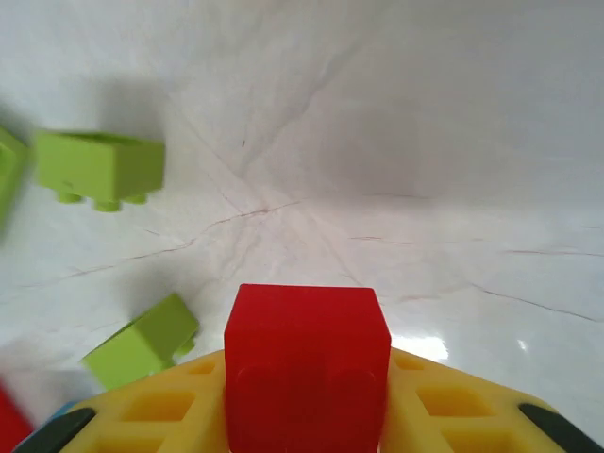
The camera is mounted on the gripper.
In terms of distance from the camera, does pixel column 294, row 89 exceed pixel column 52, row 249? Write 1 for yes and 0 for no.

0

Could you tell me how far apart pixel column 326, row 399 and pixel column 496, row 254 really are?

9.7 cm

What's the distance to pixel column 496, row 254 from the camera position?

13.5 cm

pixel column 109, row 308 vs pixel column 326, row 399, which is further away

pixel column 109, row 308

What is the depth value of pixel column 176, row 171?

15.2 cm

Report the depth value at pixel column 249, row 174.

14.6 cm

distance pixel column 109, row 308 and pixel column 294, row 89

13.1 cm

